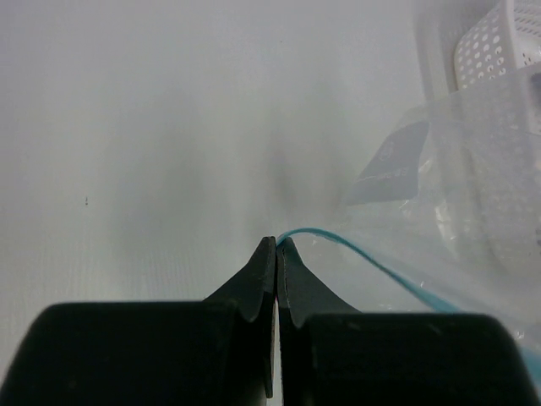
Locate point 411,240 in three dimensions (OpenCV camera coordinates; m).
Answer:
(0.143, 0.039, 0.346)

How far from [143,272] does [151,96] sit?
0.463 feet

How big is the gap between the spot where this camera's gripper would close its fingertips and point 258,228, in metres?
0.14

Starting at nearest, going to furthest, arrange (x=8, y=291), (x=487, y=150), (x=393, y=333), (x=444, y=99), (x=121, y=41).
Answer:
(x=393, y=333), (x=8, y=291), (x=121, y=41), (x=487, y=150), (x=444, y=99)

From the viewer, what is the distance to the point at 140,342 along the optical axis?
3.2 cm

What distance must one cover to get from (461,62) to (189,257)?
37.0 centimetres

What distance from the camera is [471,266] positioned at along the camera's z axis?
1.204 ft

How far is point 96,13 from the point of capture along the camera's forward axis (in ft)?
0.86

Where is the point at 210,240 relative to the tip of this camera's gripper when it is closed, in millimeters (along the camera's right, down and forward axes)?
(-54, 11, 120)

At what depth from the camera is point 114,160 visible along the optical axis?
0.25m

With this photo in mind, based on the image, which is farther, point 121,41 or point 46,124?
point 121,41

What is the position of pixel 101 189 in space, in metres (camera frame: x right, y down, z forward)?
(-0.130, -0.011, 0.246)

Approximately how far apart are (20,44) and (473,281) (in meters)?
0.47

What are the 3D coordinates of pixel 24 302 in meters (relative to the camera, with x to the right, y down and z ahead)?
(-0.169, 0.067, 0.221)

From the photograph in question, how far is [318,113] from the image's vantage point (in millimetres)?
322

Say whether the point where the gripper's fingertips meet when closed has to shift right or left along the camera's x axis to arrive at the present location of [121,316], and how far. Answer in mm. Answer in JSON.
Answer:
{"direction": "left", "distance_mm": 17}

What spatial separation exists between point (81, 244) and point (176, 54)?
17.2 cm

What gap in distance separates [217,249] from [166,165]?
7.9 centimetres

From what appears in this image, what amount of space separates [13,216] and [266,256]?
0.682 feet

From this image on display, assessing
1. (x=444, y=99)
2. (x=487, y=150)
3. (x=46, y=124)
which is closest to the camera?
(x=46, y=124)

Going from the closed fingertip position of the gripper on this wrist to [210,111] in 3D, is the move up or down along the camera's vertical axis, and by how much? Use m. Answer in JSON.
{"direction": "up", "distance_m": 0.099}

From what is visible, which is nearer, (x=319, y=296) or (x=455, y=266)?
(x=319, y=296)

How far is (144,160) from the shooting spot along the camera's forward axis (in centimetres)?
26.0

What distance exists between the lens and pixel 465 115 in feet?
1.25

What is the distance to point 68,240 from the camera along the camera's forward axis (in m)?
0.23

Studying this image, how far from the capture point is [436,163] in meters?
0.37

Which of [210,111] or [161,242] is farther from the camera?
[210,111]
